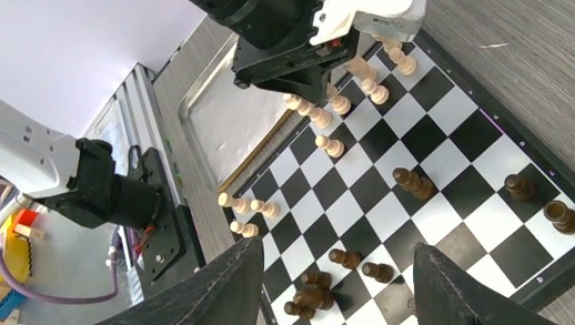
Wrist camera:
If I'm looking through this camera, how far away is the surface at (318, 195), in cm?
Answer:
45.0 centimetres.
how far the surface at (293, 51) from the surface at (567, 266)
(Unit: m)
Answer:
0.226 metres.
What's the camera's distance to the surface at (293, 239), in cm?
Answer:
45.2 centimetres.
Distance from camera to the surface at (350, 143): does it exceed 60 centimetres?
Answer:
No.
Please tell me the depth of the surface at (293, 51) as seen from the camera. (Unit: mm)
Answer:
329 millimetres.
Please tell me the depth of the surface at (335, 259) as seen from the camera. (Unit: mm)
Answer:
378 millimetres.
